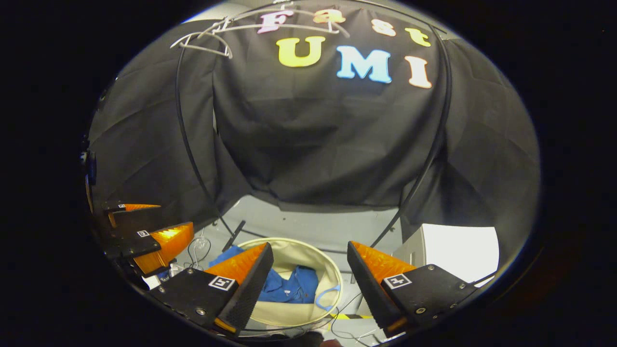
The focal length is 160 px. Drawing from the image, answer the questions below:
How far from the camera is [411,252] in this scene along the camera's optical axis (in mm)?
351

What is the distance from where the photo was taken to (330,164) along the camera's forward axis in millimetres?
968

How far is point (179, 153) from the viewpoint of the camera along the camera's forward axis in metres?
0.678

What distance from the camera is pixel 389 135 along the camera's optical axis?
83.3 cm

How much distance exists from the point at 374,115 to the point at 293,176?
70.1 cm

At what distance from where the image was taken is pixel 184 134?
1.650ft

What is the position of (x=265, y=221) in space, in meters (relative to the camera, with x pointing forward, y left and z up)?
(1.021, 0.316, -0.362)

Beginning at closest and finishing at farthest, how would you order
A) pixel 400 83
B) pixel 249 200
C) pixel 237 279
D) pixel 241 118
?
pixel 237 279
pixel 400 83
pixel 241 118
pixel 249 200

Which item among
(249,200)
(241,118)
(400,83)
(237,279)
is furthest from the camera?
(249,200)

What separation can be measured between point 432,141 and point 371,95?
0.533 m

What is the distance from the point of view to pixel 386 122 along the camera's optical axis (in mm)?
805

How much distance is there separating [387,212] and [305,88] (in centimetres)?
116.1

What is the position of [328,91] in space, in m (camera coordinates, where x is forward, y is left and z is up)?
(0.773, -0.112, 0.568)

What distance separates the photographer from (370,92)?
0.737m

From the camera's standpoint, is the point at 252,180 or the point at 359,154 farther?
the point at 252,180

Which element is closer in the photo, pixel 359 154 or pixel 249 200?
pixel 359 154

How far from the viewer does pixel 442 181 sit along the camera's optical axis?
2.473 feet

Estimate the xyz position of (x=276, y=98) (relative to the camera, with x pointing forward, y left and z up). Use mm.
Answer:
(823, 207, 550)

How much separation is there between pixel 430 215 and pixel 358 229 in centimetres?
56.3

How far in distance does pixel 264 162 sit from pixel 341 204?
0.663m

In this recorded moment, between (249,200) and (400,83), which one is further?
(249,200)

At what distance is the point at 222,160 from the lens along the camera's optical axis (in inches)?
41.68

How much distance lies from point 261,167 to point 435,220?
1.366 meters
